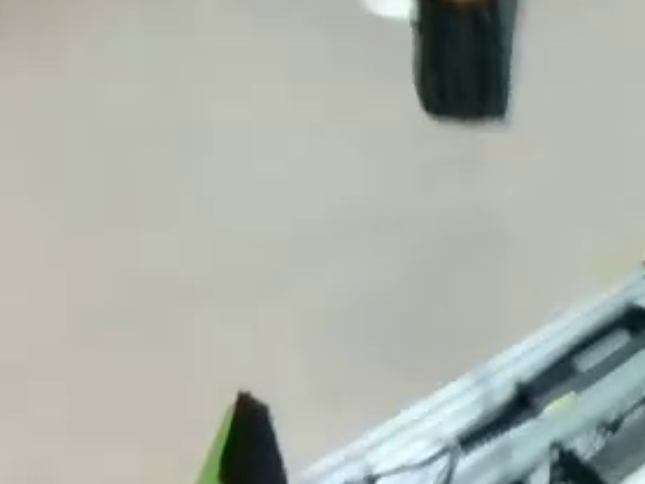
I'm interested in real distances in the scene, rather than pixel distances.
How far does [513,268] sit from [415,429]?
369 mm

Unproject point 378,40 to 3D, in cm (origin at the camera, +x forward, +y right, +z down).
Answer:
(35.0, 2.3, -8.5)

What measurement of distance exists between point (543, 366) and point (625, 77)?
0.51 metres

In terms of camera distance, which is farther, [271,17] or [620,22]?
[620,22]

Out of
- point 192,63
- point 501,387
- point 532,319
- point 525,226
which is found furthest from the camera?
point 501,387

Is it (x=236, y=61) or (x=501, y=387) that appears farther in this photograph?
(x=501, y=387)

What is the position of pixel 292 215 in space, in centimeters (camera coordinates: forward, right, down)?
(38.5, -1.4, -1.2)

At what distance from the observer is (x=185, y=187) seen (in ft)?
1.14

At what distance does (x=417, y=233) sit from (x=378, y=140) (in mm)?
71

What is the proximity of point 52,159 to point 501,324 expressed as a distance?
1.041 feet

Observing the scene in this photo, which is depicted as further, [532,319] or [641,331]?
[641,331]

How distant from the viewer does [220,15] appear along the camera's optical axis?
30.7cm

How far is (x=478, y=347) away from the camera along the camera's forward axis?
0.53m

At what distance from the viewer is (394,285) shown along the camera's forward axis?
1.478 ft

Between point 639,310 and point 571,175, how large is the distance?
50.6 centimetres

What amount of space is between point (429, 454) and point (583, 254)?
0.40 metres

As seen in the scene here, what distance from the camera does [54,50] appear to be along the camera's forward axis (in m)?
0.28

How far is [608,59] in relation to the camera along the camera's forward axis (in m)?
0.43

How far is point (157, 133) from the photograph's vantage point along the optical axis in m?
0.33

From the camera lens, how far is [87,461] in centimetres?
41.2

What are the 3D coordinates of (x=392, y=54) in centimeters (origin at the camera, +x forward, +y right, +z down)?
(35.8, 3.0, -8.1)

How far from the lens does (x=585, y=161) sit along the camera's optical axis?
47.2 centimetres

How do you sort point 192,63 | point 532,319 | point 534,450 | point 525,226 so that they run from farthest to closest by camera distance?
point 534,450 → point 532,319 → point 525,226 → point 192,63
